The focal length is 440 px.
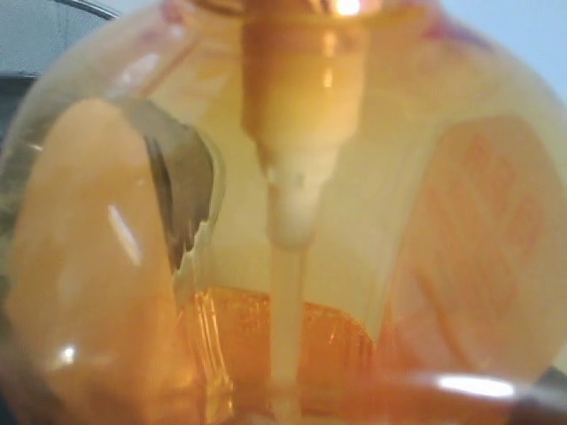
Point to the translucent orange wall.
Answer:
(98, 266)

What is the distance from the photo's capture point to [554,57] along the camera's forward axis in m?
0.380

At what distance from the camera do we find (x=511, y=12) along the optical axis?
1.275ft

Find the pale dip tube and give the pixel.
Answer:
(285,293)

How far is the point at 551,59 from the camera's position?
38.2 cm

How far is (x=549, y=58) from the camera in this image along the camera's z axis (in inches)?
15.06
